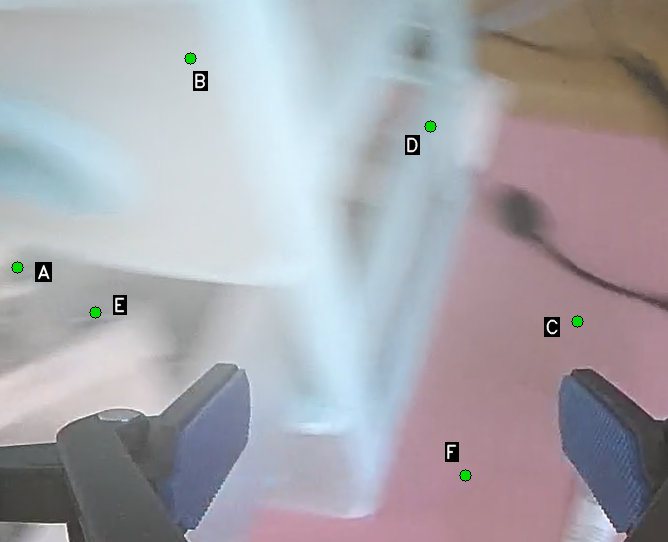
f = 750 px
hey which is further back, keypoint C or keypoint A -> keypoint C
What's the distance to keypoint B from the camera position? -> 153 millimeters
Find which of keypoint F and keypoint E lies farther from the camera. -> keypoint F
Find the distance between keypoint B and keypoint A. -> 168 millimeters
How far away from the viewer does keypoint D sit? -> 365 millimeters
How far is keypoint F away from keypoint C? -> 105 millimeters
